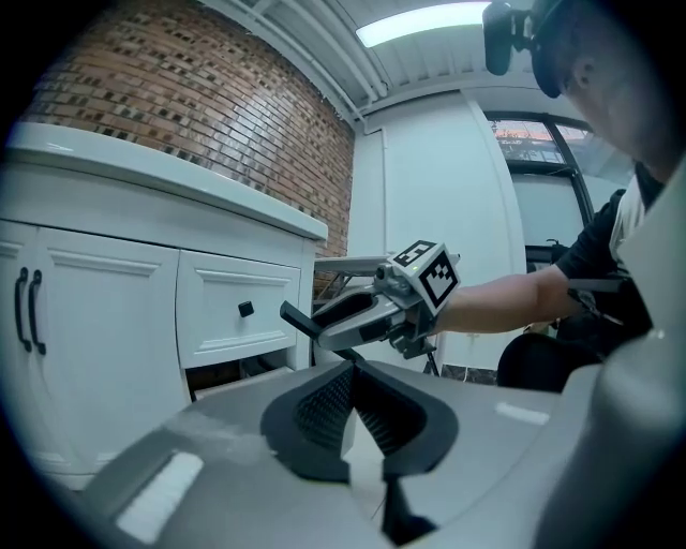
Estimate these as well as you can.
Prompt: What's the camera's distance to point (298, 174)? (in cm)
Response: 94.0 cm

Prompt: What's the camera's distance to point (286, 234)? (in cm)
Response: 40.3 cm

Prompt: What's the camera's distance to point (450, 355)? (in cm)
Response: 83.5 cm

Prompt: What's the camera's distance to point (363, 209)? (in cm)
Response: 129.4 cm

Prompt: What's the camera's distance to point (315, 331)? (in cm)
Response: 17.7 cm

